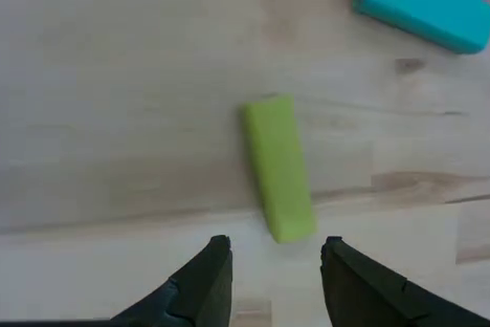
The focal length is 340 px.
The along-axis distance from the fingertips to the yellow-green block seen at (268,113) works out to 7.4 centimetres.
